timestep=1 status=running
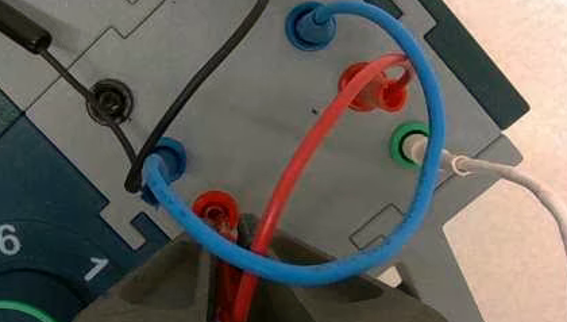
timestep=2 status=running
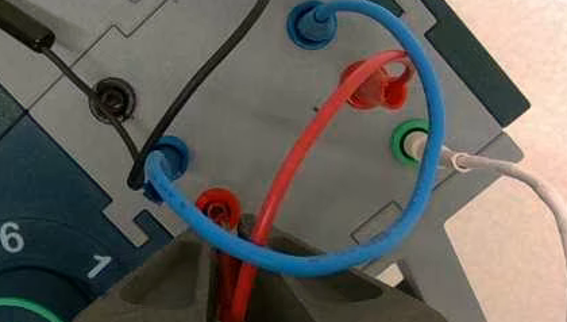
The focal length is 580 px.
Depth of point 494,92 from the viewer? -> 7.0 inches
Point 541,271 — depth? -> 11.4 inches
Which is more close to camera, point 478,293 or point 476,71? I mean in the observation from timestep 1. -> point 476,71
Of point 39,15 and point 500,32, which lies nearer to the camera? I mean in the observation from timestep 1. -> point 39,15
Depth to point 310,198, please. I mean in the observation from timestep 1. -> 7.0 inches
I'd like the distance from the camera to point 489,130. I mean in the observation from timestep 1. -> 7.0 inches
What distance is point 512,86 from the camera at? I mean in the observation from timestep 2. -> 7.0 inches
